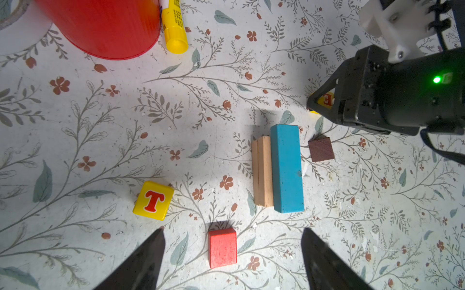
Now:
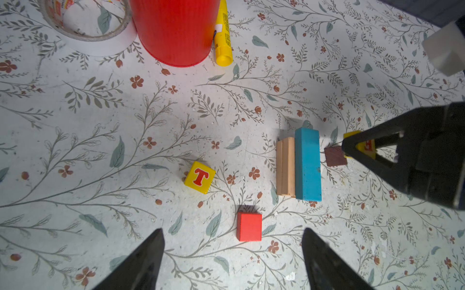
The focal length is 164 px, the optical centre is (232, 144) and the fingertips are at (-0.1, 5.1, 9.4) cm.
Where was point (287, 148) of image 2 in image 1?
[262, 150]
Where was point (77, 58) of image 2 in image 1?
out of view
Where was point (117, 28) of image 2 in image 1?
[13, 13]
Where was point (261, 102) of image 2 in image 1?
[230, 95]
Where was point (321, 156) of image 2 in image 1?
[305, 152]
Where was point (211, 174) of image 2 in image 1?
[168, 195]
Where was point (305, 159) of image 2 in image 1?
[283, 163]
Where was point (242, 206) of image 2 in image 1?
[213, 224]
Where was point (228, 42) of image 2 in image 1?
[179, 21]
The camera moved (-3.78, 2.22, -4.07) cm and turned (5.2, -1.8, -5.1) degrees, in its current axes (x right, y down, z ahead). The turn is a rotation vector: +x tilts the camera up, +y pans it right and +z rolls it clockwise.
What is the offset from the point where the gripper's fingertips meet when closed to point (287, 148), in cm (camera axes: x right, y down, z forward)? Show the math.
Same point in image 1: (262, 150)
Lens distortion: small
With the camera's turn undone = (262, 150) rotated by (-5.2, 1.8, 5.1) degrees = (266, 168)
Disparity in x = 266 - 287 = -21 px
Pixels from centre = 266 - 232 = 34 px
Depth = (focal length * move right - pixels from centre * move ahead) / disparity = (164 * (-3.78) - 34 * (-4.07)) / (-21) = (-619.92 - (-138.38)) / (-21) = -481.54 / (-21) = 22.9 cm
Right of the camera = (x - centre x) * depth / focal length = (287 - 232) * 22.9 / 164 = 7.7 cm
Down from the camera = (y - centre y) * depth / focal length = (148 - 144) * 22.9 / 164 = 0.6 cm
Offset = (right, down, depth) - fingertips = (7.7, 0.6, 22.9) - (-0.1, 5.1, 9.4) = (7.8, -4.5, 13.5) cm
Is that point where the fingertips would close? no
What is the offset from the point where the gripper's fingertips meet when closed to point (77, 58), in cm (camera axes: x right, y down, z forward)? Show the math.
Same point in image 1: out of view, so can't triangulate
Estimated depth: about 20.2 cm
Right of the camera: about -19.3 cm
Down from the camera: about -10.1 cm
Offset = (right, down, depth) - fingertips = (-19.3, -10.1, 20.2) - (-0.1, 5.1, 9.4) = (-19.2, -15.2, 10.8) cm
Is that point where the fingertips would close? no
